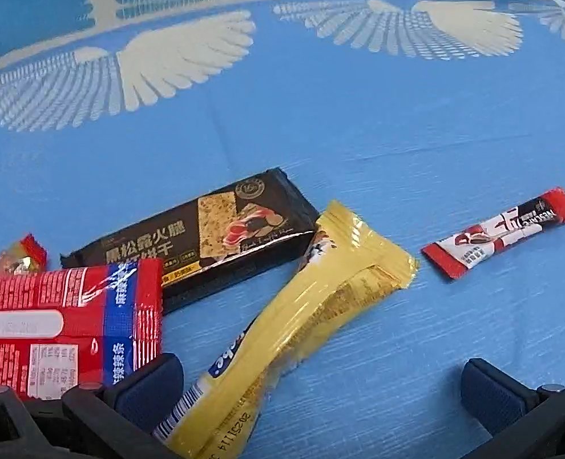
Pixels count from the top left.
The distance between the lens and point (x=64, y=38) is 35.0cm.
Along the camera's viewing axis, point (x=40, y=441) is 6.2cm out.
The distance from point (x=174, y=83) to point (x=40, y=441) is 28.8cm.
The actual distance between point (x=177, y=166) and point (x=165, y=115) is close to 6.3cm.
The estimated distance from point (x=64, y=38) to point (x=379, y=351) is 39.8cm.
